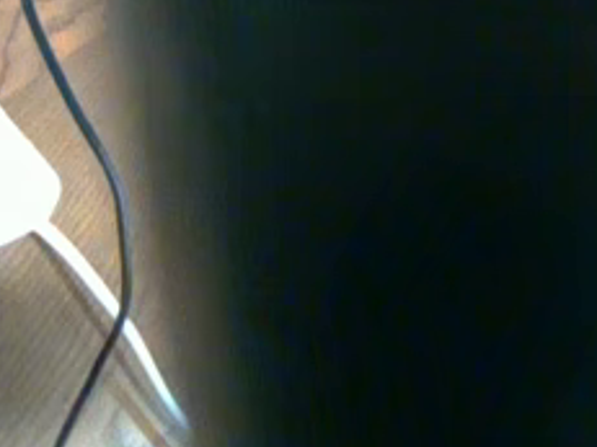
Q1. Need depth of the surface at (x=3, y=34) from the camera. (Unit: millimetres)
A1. 619 mm

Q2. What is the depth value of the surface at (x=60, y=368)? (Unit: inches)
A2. 21 in

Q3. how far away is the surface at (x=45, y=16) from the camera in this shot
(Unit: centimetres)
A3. 67 cm

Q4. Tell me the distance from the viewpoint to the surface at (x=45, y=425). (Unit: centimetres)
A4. 50 cm

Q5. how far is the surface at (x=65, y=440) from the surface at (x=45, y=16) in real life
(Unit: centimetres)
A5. 32 cm

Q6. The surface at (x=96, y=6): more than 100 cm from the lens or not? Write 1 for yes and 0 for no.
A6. 0

